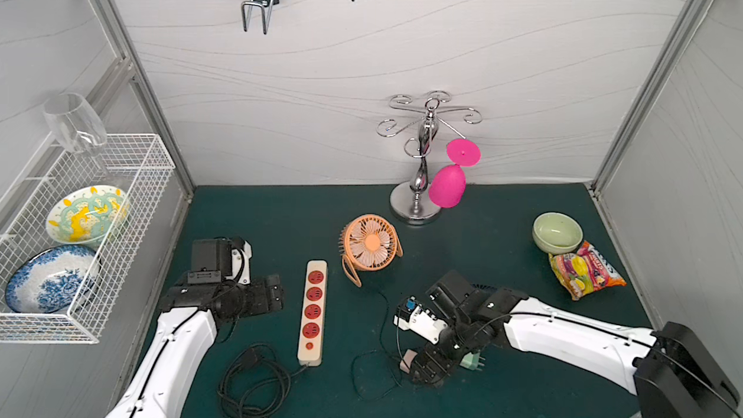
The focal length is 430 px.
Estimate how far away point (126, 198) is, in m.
0.702
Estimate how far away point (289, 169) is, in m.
1.221
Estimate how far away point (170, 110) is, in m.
1.085
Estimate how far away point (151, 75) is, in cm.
100.1
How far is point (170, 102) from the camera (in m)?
1.059
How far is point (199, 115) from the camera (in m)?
1.084
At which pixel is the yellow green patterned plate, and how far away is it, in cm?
(90, 213), 72.3 cm
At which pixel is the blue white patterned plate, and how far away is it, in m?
(47, 280), 0.639 m
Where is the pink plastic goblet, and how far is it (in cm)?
(447, 189), 101.7 cm
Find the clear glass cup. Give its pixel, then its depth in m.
(68, 113), 0.648 m
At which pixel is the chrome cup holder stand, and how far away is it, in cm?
(413, 203), 118.9 cm
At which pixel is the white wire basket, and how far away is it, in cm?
(62, 256), 64.4 cm
